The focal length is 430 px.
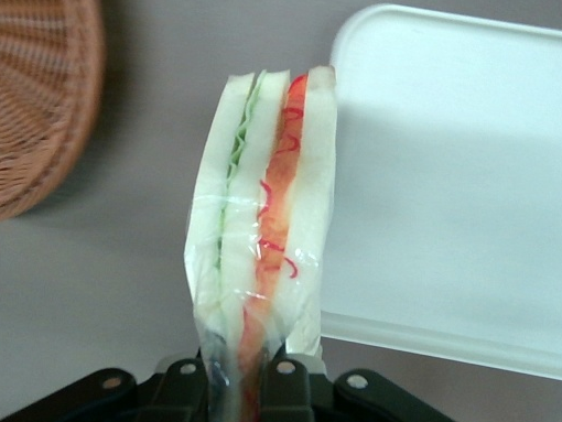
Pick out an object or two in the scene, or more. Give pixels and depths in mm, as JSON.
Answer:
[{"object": "sandwich", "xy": [261, 248], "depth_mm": 147}]

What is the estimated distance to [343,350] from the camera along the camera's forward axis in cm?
39.0

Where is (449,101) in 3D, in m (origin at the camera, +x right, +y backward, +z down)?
(0.118, -0.296, -0.077)

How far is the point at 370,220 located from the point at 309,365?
0.734 ft

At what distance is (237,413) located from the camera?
0.128 meters

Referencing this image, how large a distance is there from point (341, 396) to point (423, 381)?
1.077ft

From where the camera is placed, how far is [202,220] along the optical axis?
6.28 inches

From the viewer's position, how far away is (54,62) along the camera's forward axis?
0.996ft

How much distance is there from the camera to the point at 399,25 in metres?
0.280

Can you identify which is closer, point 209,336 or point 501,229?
point 209,336

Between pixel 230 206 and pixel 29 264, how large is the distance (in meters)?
0.324

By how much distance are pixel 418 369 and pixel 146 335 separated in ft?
0.836

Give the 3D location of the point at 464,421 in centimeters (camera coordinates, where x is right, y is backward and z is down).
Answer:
(17.3, -40.6, 19.8)

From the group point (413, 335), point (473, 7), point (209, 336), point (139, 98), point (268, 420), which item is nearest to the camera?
point (268, 420)

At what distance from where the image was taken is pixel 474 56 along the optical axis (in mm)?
283

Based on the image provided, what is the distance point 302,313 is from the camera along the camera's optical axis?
14.0 centimetres

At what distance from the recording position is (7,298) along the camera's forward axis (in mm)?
412

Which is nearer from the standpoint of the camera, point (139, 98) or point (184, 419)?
point (184, 419)
